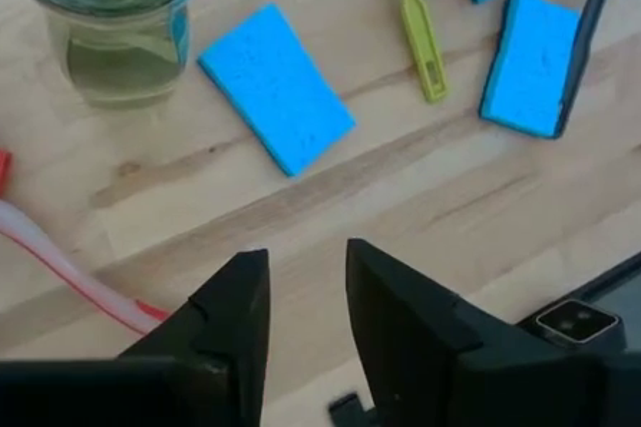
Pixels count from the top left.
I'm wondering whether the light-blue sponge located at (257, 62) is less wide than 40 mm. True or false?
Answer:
false
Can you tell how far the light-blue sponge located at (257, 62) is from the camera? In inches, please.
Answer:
12.0
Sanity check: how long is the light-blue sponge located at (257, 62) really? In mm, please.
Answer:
100
